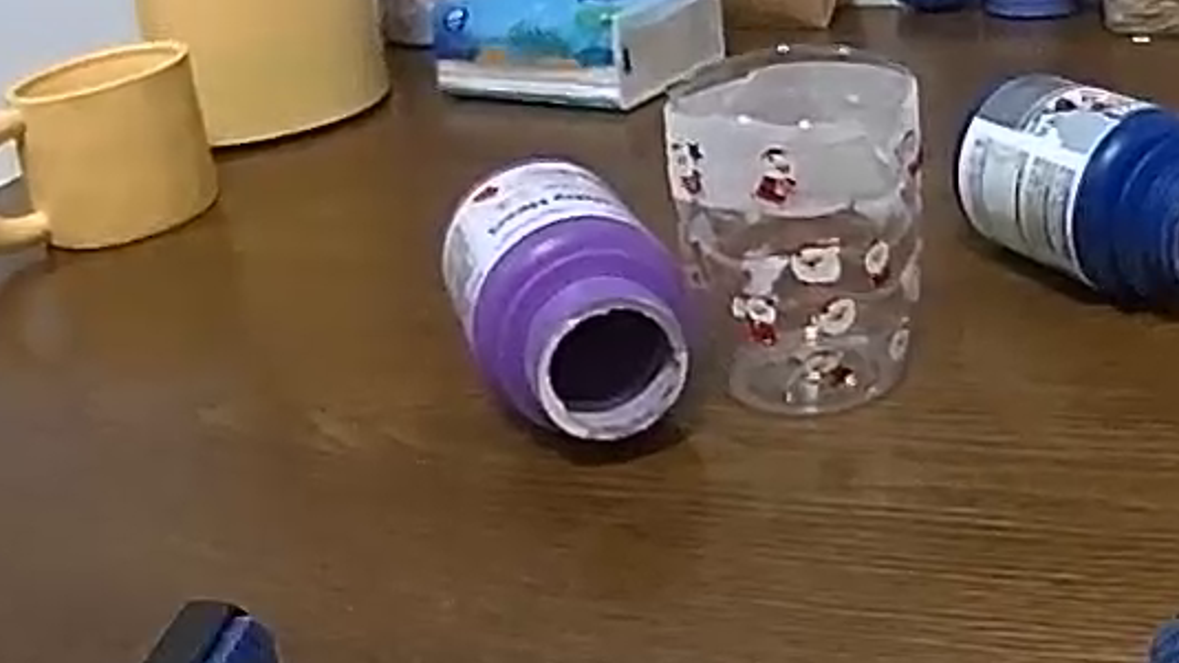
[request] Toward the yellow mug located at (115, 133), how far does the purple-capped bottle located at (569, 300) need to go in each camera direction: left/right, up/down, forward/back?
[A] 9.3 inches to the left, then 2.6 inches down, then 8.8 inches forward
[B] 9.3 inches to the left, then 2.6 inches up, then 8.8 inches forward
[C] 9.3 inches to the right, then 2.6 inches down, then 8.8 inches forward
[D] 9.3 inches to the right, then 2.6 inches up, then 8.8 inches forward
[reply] [B]
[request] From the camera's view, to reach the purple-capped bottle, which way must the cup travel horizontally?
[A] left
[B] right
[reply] [A]
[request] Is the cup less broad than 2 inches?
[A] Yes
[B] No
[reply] [B]
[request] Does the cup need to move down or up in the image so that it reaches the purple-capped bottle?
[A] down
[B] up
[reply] [A]
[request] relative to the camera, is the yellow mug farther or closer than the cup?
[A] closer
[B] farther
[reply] [B]
